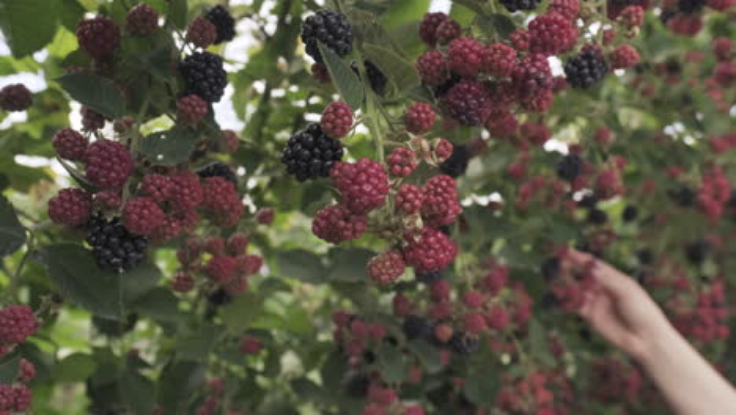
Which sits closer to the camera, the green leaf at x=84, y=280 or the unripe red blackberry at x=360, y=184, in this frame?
unripe red blackberry
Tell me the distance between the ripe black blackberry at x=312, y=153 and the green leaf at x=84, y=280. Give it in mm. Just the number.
118
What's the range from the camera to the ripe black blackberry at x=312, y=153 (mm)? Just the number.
408
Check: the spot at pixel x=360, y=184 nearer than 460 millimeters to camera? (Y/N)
Y.
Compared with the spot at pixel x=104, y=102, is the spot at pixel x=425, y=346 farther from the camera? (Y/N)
Y.
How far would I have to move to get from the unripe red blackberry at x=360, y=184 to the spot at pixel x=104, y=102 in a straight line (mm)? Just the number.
125
